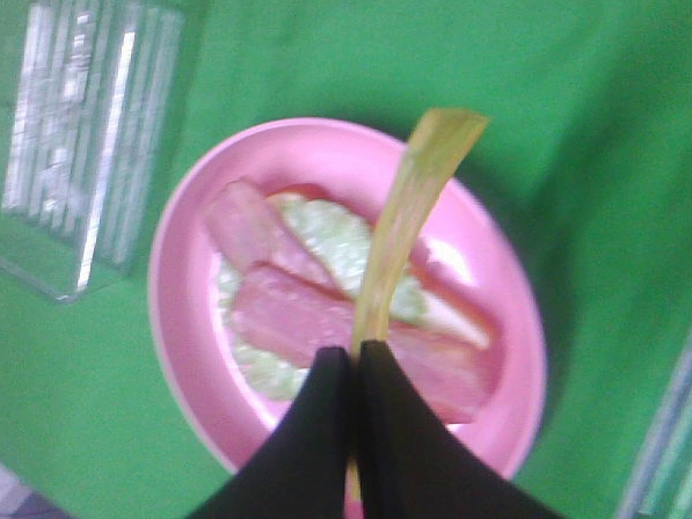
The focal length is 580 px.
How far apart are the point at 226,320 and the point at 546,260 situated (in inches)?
6.65

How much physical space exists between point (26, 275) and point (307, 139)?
18.7cm

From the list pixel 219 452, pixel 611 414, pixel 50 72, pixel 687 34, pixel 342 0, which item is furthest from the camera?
pixel 50 72

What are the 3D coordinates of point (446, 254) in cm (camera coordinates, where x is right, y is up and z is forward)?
(4.9, 0.3, 28.3)

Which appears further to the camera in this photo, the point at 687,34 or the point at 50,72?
the point at 50,72

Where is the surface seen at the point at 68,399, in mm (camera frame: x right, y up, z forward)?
(-195, -98, 414)

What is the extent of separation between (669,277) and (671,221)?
2.4cm

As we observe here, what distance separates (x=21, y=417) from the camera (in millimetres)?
438

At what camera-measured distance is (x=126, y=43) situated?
0.345 m

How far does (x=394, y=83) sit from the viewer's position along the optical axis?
11.34 inches

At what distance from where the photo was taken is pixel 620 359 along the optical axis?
265mm

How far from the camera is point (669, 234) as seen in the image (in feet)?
0.821

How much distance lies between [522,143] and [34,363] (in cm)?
36.7

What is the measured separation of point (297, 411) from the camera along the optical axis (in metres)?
0.091

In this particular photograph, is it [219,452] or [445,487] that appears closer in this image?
[445,487]

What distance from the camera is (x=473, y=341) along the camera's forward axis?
0.268 metres

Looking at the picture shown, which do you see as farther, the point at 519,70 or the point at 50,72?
the point at 50,72

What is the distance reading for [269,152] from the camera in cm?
30.3

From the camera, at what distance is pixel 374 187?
0.291m

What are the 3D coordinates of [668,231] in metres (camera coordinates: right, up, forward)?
(0.137, 0.012, 0.250)

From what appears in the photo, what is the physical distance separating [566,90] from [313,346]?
6.58 inches

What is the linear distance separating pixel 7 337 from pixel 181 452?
16.6 centimetres

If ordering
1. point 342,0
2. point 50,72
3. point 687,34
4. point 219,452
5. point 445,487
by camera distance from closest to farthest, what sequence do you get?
point 445,487 → point 687,34 → point 342,0 → point 219,452 → point 50,72
